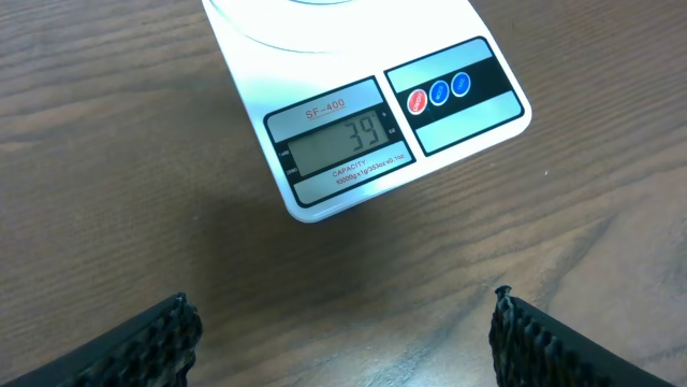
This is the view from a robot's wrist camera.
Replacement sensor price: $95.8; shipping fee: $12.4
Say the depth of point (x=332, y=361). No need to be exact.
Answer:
173 mm
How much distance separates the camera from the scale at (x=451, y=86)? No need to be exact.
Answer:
201 mm
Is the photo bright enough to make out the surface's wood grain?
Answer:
Yes, the lighting is bright enough to see the wood grain clearly.
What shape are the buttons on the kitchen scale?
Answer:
The buttons are round.
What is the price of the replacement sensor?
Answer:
The replacement sensor costs $95.8.
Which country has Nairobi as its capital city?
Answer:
Nairobi is the capital of Kenya.
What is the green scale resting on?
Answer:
The scale is white, on a wood-look surface.
